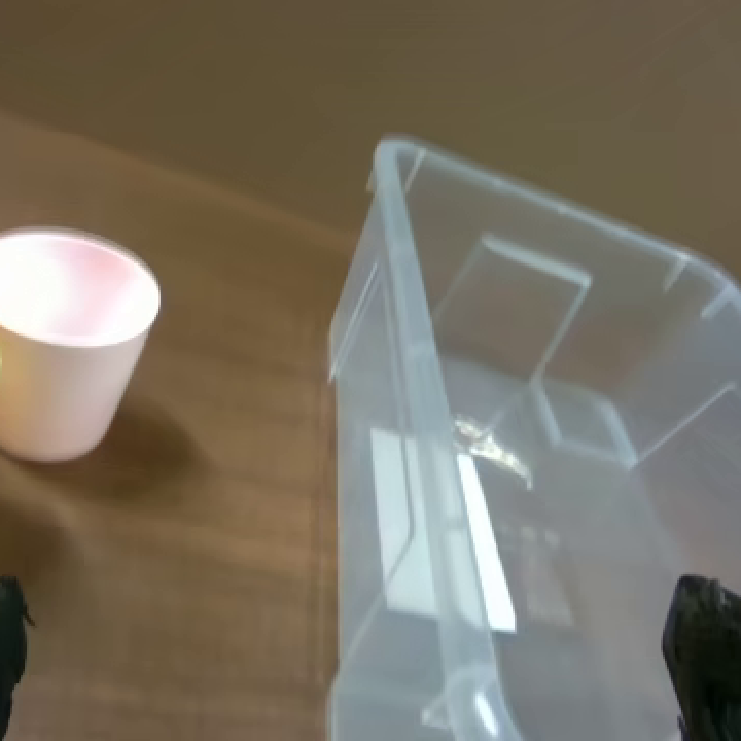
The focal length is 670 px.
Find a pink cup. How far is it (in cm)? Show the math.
Pixel: (62, 287)
Edges: (53, 228), (87, 452)
Apparent size = √((87 − 53)² + (452 − 228)²) = 227 px
Physical size ≈ 10.3 cm
Depth = focal length × physical size / apparent size = 670 × 10.3 / 227 = 30.4 cm
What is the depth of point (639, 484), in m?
0.476
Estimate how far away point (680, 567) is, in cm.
42.4
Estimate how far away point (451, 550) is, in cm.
17.4
